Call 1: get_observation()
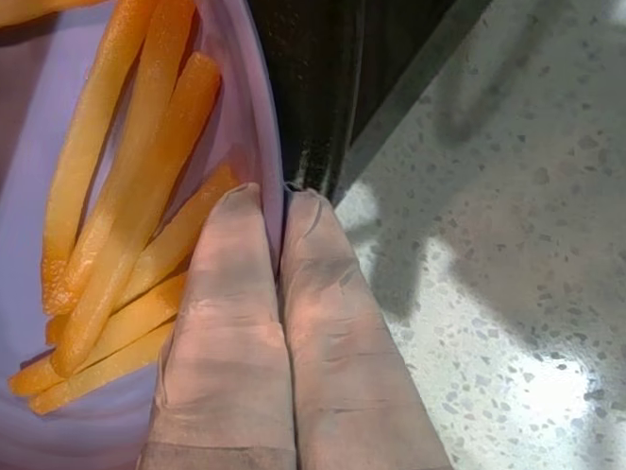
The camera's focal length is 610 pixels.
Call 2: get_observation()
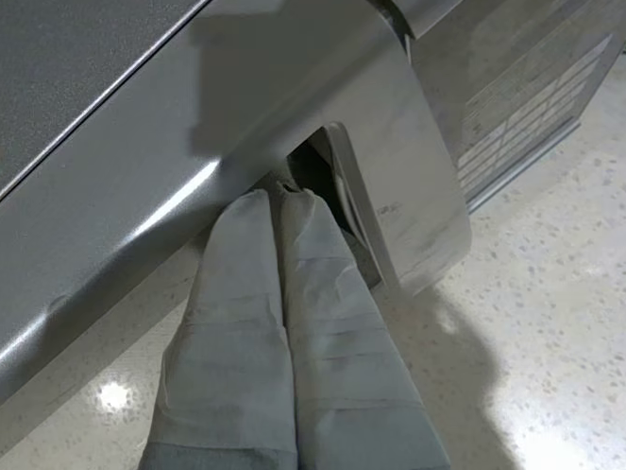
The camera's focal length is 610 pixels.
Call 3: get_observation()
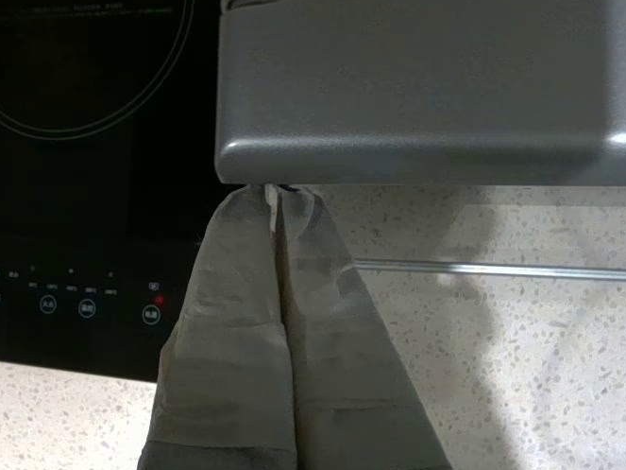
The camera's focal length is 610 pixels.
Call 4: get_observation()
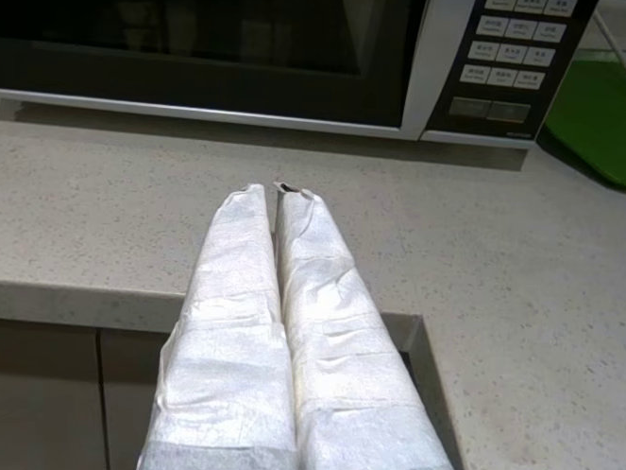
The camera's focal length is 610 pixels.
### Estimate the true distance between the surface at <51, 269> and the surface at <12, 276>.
2.6cm.

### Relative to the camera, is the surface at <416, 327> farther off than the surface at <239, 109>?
Nope.

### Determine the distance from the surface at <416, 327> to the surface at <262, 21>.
26.5cm.

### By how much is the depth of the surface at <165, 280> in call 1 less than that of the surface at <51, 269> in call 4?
24.0cm.

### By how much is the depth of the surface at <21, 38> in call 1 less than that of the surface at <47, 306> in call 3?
21.0cm.

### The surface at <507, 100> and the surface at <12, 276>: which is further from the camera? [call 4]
The surface at <507, 100>.

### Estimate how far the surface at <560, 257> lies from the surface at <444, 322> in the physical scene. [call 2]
7.4cm.

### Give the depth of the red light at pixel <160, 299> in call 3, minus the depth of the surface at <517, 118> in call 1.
18.9cm.

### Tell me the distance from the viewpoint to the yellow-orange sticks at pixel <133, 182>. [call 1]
14.9cm.

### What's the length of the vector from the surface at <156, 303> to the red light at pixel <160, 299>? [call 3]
0.4cm.

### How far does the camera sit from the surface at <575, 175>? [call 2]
38.0cm.

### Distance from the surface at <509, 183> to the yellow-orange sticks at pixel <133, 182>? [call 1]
10.8cm.

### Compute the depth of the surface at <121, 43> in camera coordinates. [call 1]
15.0cm.

